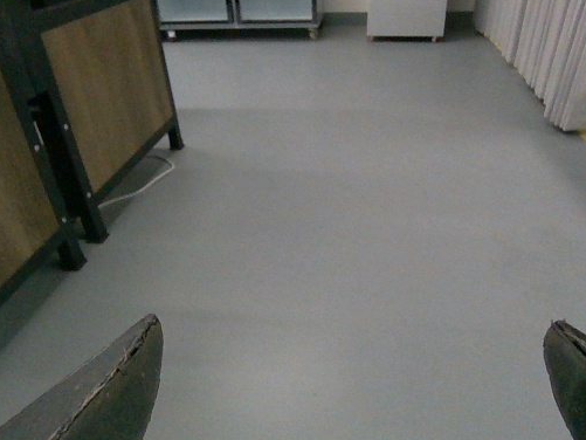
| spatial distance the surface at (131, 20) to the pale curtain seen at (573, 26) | 1.692 m |
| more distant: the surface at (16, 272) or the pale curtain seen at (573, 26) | the pale curtain seen at (573, 26) |
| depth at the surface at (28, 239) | 1.078 m |
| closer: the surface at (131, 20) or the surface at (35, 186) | the surface at (35, 186) |
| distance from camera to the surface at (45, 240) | 1.130 m |
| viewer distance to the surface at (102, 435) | 0.077 m |
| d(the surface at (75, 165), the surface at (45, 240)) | 0.213 m |
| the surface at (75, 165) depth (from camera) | 1.224 m |
